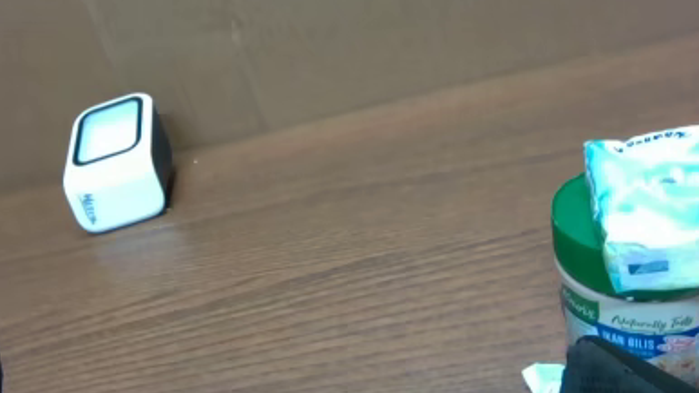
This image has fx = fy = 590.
Prompt: Does the camera see point <147, 107> at a greater distance than point <339, 288>?
Response: yes

Prompt: Who's farther from the camera here, point <288, 239> or point <640, 225>?
Response: point <288, 239>

Prompt: Tell me which of point <574, 91> and point <33, 321> is more distant from the lens.
Response: point <574, 91>

Prompt: Distance of point <245, 306> from the lens, in inches?
Response: approximately 15.8 inches

Prompt: Quick check: how far is point <245, 306> from point <640, 225>, in inches?
Response: approximately 10.3 inches

Prompt: how far is it point <33, 321> to point <147, 107>
Report lengths in inches.
Response: approximately 8.9 inches

